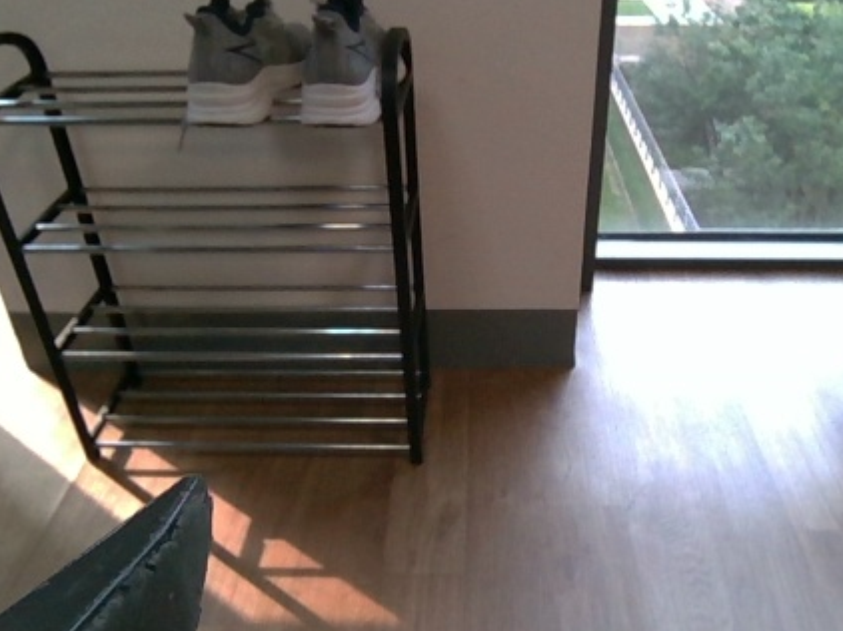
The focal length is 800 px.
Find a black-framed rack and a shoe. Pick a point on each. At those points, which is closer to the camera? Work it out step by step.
Black-framed rack: pixel (132, 348), depth ≈ 127.7 cm
Shoe: pixel (342, 66), depth ≈ 85.4 cm
Depths: 85.4 < 127.7
Answer: shoe
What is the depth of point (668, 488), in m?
1.113
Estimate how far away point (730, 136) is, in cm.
152.6
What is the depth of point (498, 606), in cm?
94.9
